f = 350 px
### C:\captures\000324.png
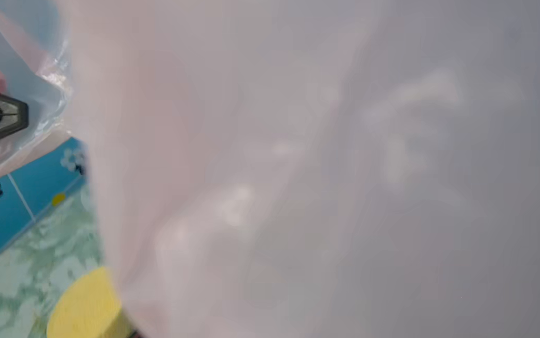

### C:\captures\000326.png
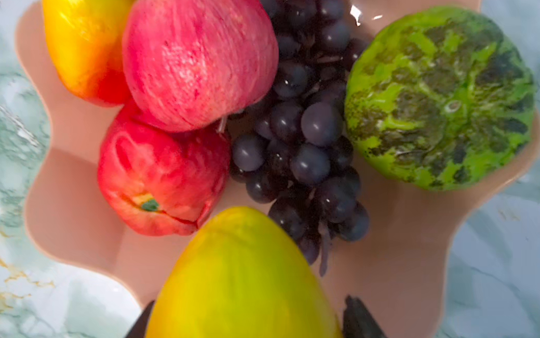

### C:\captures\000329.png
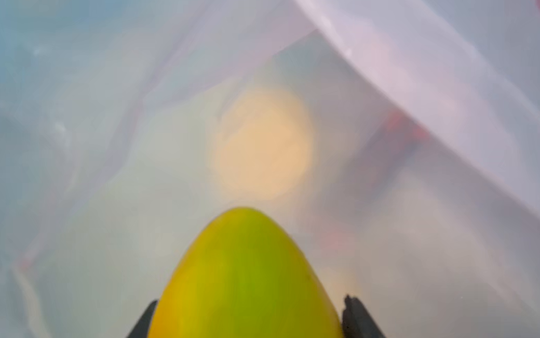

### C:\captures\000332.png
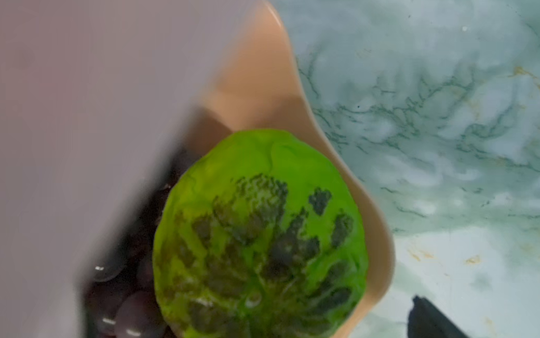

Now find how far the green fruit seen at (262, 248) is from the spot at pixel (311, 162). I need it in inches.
1.2 inches

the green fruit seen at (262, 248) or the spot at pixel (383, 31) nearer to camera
The green fruit seen at (262, 248)

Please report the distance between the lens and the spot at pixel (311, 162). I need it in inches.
4.5 inches

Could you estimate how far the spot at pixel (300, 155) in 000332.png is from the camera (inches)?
4.5 inches

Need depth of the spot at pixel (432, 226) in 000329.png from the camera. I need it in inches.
10.8 inches

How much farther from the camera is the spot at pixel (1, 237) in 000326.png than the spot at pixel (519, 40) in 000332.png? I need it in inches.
2.0 inches

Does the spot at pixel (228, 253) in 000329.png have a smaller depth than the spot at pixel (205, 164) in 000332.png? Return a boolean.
True

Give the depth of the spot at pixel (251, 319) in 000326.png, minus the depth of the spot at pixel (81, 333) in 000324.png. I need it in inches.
-13.4 inches

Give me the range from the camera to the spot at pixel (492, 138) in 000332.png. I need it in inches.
7.5 inches

